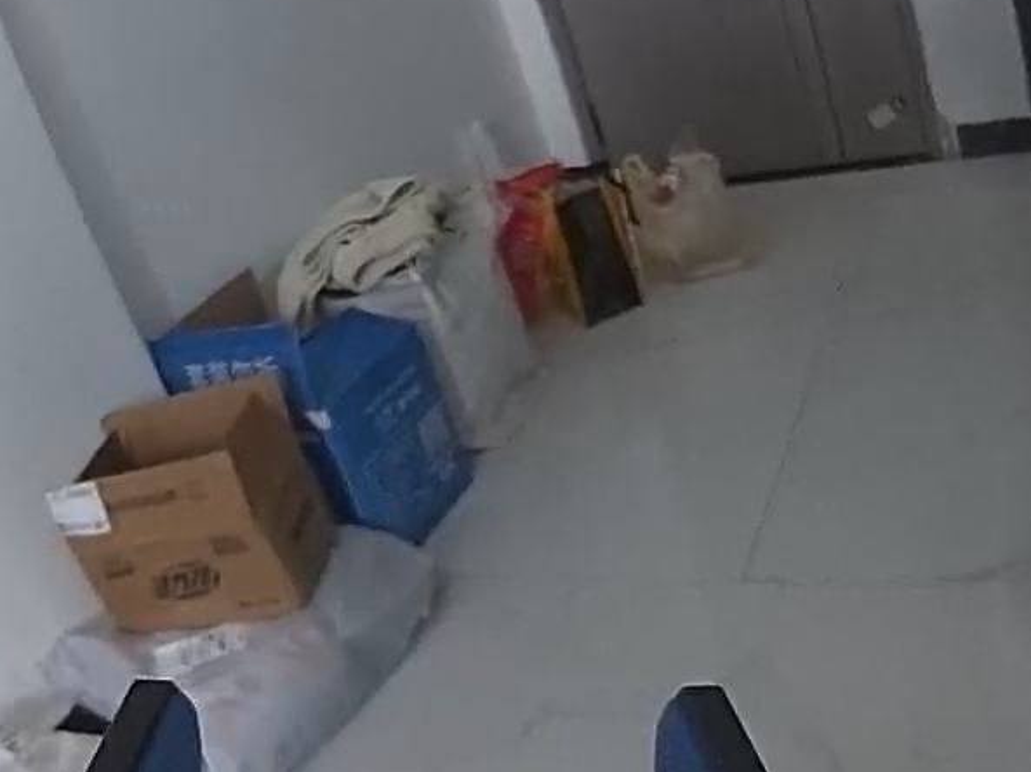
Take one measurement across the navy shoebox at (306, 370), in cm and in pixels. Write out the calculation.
Real span ~ 43.2 cm
Edge pixels: (209, 298), (465, 487)
Apparent span = sqrt((465 - 209)**2 + (487 - 298)**2) = 318 px
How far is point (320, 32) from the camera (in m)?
1.648
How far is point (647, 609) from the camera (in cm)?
115.0
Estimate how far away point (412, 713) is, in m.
1.129
